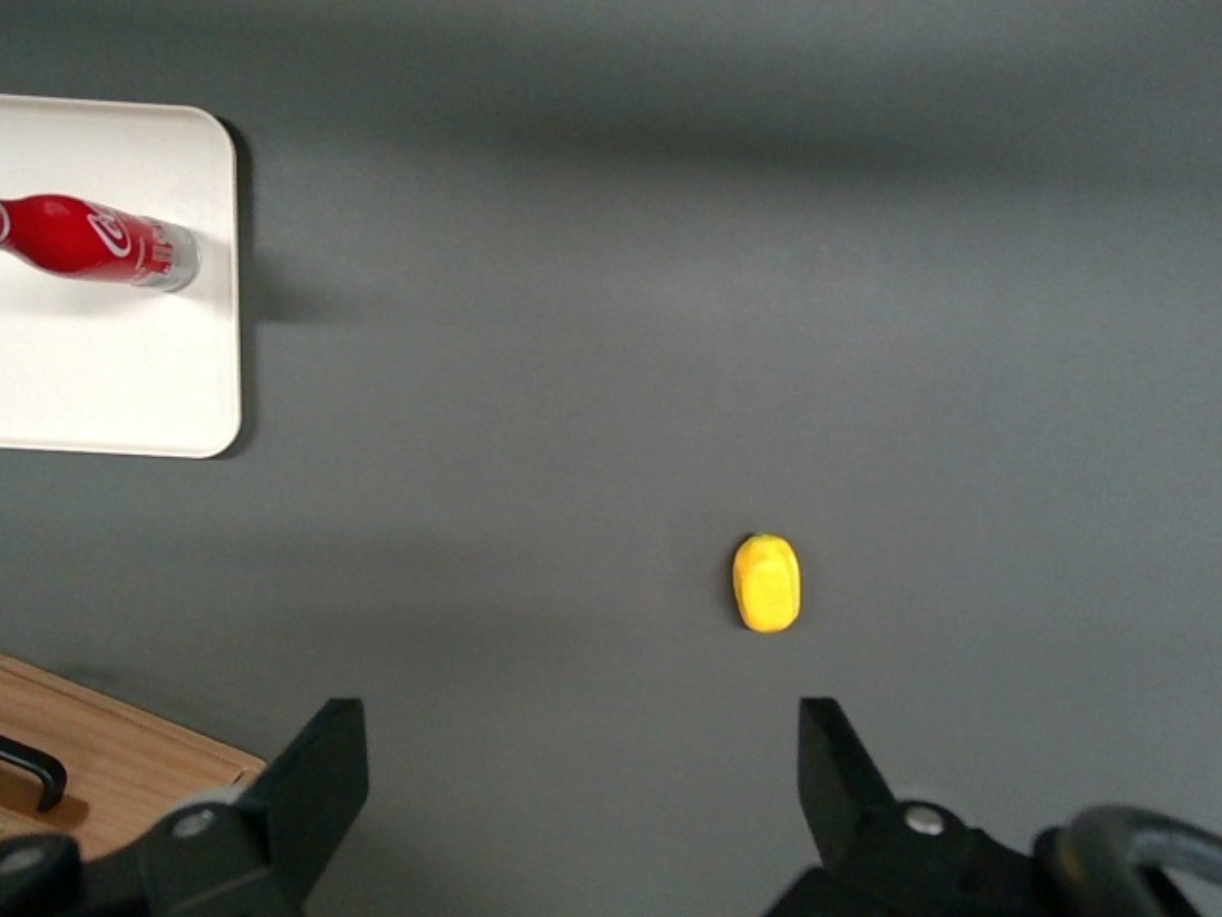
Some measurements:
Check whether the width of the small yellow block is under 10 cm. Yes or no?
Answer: yes
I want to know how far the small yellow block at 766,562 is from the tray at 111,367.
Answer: 53.7 cm
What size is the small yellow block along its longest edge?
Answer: 7.5 cm
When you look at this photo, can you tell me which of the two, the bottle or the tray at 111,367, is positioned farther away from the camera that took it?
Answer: the tray
